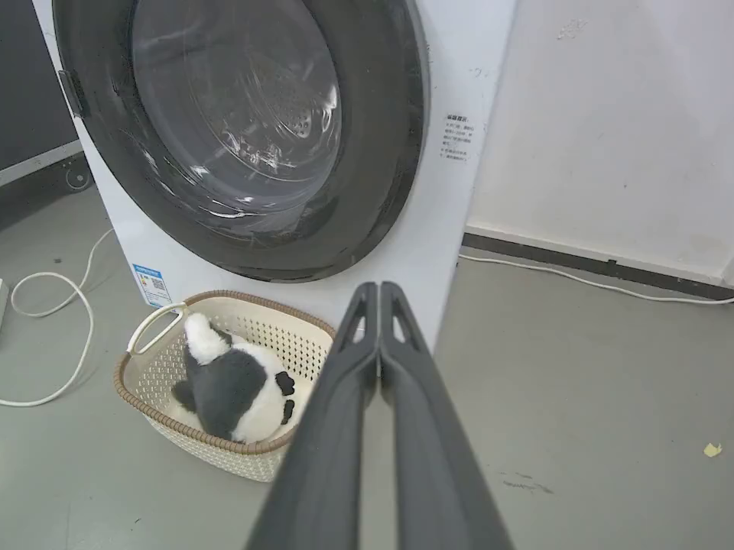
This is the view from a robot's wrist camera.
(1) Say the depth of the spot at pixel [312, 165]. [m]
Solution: approximately 0.503 m
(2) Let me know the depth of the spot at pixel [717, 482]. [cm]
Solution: approximately 57.7 cm
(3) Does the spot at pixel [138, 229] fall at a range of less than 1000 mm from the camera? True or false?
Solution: true
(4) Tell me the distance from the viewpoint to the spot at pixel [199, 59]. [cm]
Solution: approximately 47.7 cm
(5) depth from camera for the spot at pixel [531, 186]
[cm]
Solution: approximately 92.6 cm
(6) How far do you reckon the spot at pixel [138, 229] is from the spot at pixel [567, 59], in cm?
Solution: approximately 89.2 cm
